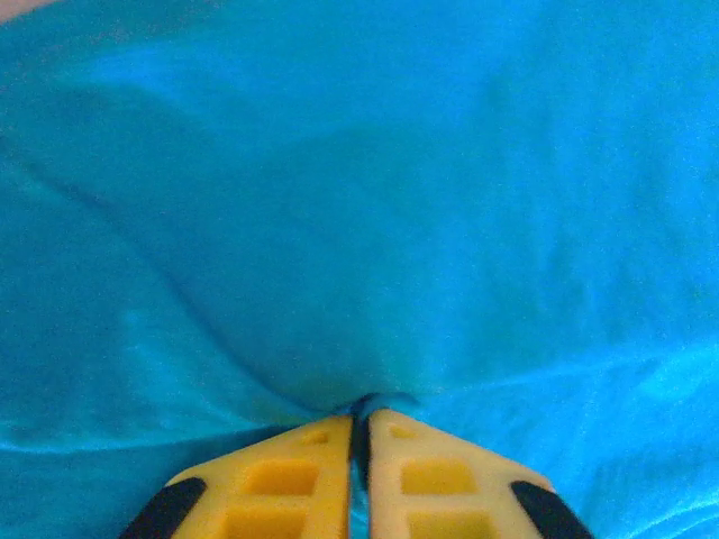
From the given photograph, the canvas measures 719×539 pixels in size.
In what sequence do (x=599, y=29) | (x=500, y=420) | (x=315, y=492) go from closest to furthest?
(x=315, y=492)
(x=599, y=29)
(x=500, y=420)

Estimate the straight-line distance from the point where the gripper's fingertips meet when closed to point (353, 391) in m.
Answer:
0.009

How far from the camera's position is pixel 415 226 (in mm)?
90

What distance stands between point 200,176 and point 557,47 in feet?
0.242

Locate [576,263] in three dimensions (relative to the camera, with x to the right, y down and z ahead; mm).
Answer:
(57, -2, 113)

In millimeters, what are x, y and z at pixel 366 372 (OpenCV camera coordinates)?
(3, 22, 94)

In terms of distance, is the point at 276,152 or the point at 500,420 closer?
the point at 276,152

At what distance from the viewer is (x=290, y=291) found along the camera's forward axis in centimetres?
8.4

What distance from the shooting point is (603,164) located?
10.4 cm

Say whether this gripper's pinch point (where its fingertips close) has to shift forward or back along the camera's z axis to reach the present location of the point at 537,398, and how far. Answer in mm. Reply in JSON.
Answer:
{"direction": "forward", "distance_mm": 30}

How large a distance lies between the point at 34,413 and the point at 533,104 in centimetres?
10.8

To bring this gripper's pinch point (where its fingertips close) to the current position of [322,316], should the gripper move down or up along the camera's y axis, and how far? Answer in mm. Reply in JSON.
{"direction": "up", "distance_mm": 26}

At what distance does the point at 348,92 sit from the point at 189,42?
0.027 m

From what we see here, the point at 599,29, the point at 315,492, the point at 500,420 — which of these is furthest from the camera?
the point at 500,420

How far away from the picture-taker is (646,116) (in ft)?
0.335

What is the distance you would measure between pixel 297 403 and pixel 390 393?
0.021 m

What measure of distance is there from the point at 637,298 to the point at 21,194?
142 millimetres

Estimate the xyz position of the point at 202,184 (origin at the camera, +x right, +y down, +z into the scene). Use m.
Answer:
(-0.025, -0.014, 0.074)

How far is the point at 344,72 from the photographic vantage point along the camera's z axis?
0.075 meters

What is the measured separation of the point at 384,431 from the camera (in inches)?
3.14

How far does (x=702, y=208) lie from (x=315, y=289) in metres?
0.111

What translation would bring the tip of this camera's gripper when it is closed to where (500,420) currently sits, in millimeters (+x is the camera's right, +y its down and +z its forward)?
(40, 7, 29)

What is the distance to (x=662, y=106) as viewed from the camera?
4.03 inches

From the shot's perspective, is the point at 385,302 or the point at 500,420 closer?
the point at 385,302

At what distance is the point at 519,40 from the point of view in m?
0.084

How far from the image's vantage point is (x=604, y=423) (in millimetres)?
139

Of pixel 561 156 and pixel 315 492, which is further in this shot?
pixel 561 156
